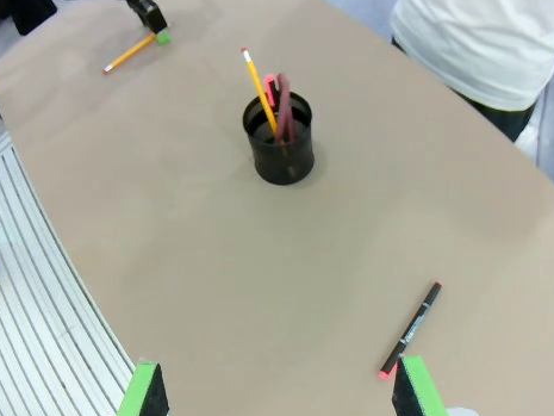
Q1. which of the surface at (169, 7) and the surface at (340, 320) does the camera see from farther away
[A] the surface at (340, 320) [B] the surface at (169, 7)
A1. [B] the surface at (169, 7)

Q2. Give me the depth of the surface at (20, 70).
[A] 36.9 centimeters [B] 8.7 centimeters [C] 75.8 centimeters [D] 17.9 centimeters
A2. [C] 75.8 centimeters

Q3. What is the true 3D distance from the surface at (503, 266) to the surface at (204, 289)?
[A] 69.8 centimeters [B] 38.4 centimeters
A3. [B] 38.4 centimeters

